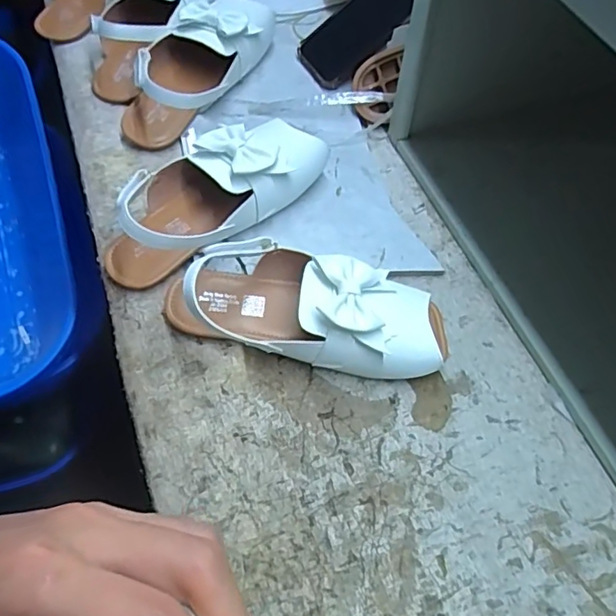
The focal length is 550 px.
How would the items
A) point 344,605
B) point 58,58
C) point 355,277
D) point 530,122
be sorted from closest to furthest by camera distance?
point 344,605 → point 355,277 → point 530,122 → point 58,58

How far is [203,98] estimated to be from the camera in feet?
1.670

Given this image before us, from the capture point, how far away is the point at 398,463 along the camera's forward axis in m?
0.387

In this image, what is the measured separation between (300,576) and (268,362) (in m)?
0.151

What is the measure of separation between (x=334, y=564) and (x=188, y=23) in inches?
19.20

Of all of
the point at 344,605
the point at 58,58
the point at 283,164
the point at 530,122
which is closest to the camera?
the point at 344,605

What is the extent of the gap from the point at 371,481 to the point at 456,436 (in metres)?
0.072

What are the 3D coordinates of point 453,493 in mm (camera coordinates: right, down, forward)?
(101, 128, 378)

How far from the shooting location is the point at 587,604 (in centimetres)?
34.4

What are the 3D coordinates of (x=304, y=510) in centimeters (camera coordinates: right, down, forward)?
(-0.3, 13.6, 36.6)

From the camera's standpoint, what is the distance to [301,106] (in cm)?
54.4

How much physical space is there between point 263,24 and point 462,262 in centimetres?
31.5

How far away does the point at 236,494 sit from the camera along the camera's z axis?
0.369 m

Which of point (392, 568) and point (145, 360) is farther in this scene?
point (145, 360)

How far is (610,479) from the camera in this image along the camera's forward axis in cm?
38.5

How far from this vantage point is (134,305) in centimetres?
43.8

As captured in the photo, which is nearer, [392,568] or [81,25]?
[392,568]

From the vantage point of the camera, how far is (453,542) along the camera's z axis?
1.182 feet

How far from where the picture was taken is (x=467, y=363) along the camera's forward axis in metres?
0.429

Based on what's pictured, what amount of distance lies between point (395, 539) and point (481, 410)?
4.54 inches

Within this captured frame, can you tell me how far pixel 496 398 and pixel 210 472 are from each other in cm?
21.8

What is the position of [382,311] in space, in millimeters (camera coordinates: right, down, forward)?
(55, 2, 400)

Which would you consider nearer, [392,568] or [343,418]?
[392,568]
